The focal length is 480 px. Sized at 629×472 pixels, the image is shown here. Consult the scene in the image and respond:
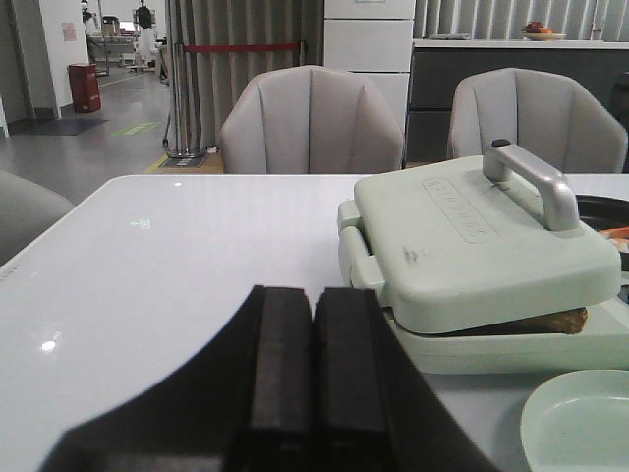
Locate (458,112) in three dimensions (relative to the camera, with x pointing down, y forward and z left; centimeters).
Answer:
(-27.6, 130.2, -38.3)

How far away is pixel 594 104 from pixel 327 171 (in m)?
0.74

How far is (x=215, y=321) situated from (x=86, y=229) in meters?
0.30

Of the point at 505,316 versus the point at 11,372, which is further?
the point at 11,372

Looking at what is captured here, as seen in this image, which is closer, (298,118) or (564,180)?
(564,180)

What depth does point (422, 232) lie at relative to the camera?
411mm

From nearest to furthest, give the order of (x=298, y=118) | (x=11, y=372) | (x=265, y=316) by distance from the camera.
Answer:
1. (x=265, y=316)
2. (x=11, y=372)
3. (x=298, y=118)

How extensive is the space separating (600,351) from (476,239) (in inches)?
4.66

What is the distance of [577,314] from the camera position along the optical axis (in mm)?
349

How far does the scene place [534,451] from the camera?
313mm

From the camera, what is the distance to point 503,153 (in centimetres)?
44.0

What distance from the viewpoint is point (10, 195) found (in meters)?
0.68

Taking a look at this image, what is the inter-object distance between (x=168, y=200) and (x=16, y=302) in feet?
1.02

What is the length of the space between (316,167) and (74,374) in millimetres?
1027

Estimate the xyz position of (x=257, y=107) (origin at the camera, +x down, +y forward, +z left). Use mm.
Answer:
(-290, 1299, 156)

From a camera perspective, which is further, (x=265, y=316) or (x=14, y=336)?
(x=14, y=336)

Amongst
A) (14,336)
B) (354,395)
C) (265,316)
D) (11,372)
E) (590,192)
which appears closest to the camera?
(354,395)

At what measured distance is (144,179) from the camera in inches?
34.37

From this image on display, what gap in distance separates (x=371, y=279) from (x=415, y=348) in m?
0.06

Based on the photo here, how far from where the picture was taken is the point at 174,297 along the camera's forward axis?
506 millimetres

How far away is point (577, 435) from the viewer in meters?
0.33

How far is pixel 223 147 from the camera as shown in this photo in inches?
49.00

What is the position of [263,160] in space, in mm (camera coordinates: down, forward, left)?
(-151, 1321, 140)
